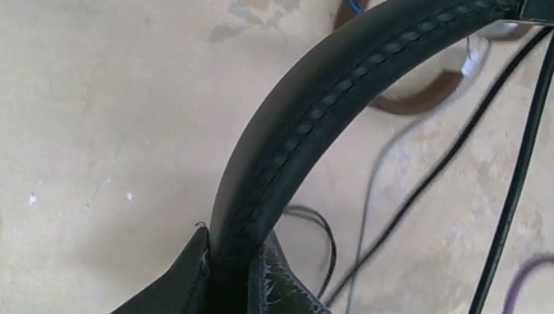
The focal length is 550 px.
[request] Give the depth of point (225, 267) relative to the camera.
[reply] About 10.8 centimetres from the camera.
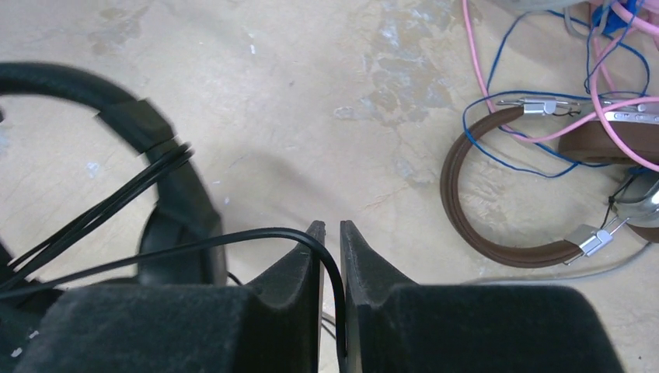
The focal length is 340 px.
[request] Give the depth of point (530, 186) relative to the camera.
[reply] About 33.1 centimetres from the camera.
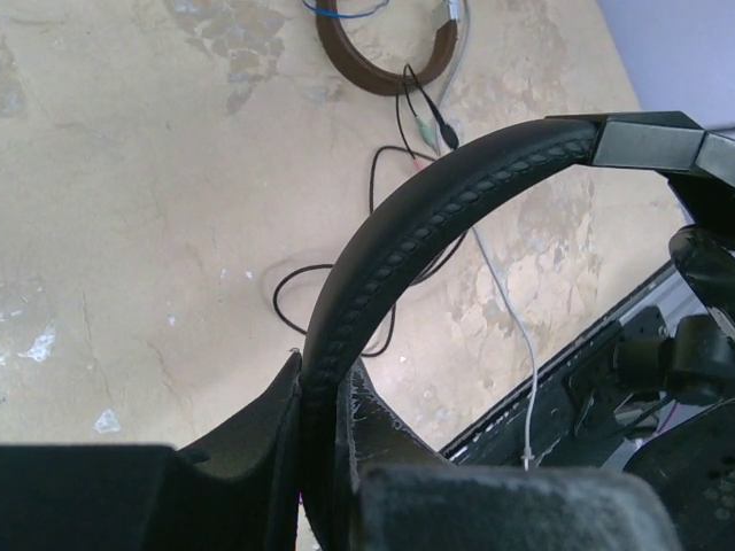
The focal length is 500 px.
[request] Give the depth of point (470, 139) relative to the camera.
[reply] About 55.0 centimetres from the camera.
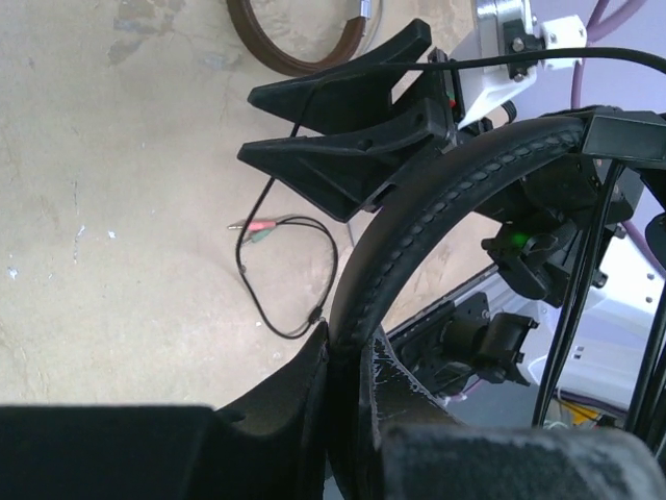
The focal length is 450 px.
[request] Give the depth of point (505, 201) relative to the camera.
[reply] About 30.9 centimetres from the camera.
